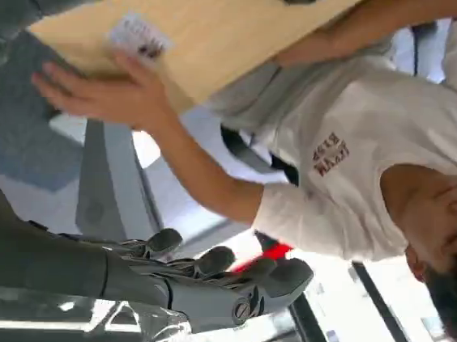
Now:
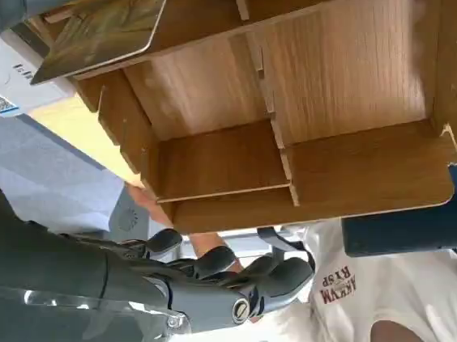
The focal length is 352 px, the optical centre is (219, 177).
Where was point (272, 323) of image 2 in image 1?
[278, 216]
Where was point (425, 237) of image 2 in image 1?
out of view
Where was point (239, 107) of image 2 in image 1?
out of view
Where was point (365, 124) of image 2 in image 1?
out of view
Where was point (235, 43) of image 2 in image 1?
out of view
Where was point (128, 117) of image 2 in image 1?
out of view
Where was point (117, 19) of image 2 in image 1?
out of view
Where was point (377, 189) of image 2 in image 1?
out of view
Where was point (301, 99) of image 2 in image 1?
out of view
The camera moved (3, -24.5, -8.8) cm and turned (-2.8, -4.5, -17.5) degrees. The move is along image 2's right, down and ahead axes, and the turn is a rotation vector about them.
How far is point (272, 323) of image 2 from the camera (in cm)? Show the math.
Same point in image 1: (278, 216)
Lens distortion: small
Without the rotation = (278, 216) rotated by (2.8, 4.5, 17.5) degrees = (294, 220)
Parallax in y = 220 - 323 = -103 px
Pixels from centre = 220 - 177 = 43 px
Depth = (focal length × move down - pixels from centre × move ahead) / parallax = (352 × (-24.5) - 43 × (-8.8)) / (-103) = (-8624 - (-378.4)) / (-103) = -8245.6 / (-103) = 80.1 cm
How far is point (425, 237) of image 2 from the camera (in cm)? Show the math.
Same point in image 1: out of view, so can't triangulate
Depth ≈ 41.8 cm
